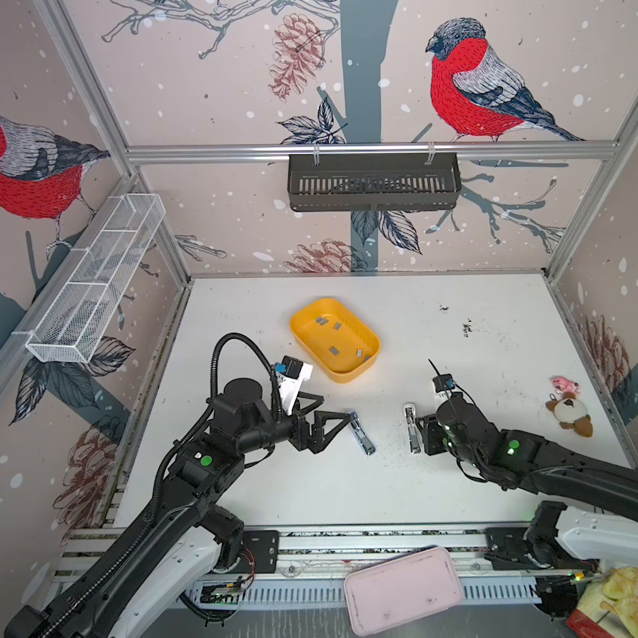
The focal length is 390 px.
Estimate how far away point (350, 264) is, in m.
1.26
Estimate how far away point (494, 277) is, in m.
1.25
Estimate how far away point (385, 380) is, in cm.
99.1
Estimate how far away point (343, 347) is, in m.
1.06
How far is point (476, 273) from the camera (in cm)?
127.3
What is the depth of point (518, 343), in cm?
106.2
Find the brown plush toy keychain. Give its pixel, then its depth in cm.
(563, 403), 91.9 cm
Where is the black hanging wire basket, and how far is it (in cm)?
(349, 183), 107.4 cm
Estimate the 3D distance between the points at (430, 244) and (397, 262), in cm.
11.8
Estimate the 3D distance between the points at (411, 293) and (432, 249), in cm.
15.8
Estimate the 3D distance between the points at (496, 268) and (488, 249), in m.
0.09
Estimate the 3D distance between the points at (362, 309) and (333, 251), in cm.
21.9
